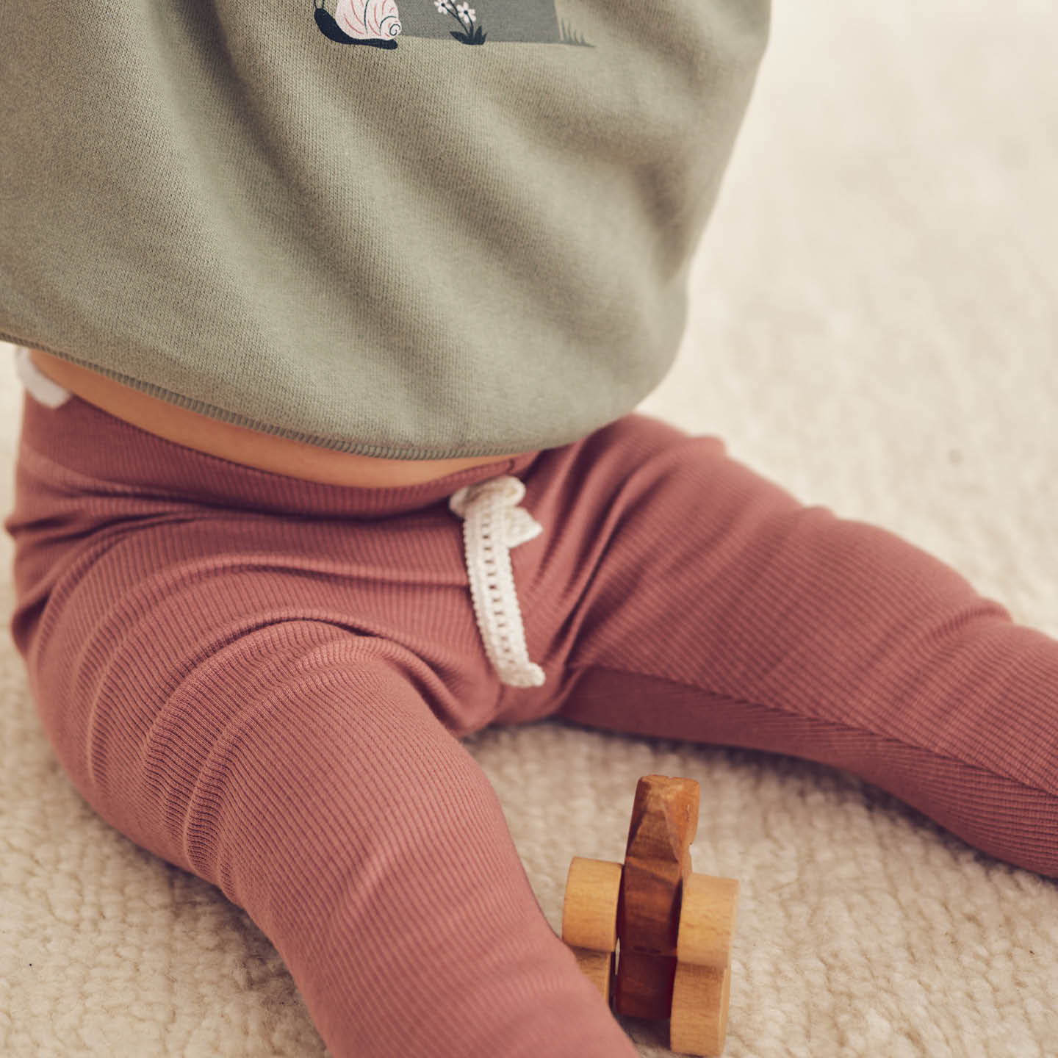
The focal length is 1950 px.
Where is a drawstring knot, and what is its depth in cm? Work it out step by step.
Position in the image: (497, 570)
Endpoints: (487, 481), (512, 685)
Size in pixels = √((512 − 487)² + (685 − 481)²) = 206 px
Real size ≈ 6.5 cm
Distance from the camera = focal length × real size / size in pixels = 1950 × 6.5 / 206 = 61.5 cm
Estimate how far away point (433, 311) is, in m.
0.578
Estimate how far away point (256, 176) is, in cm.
56.8
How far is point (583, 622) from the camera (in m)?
0.647
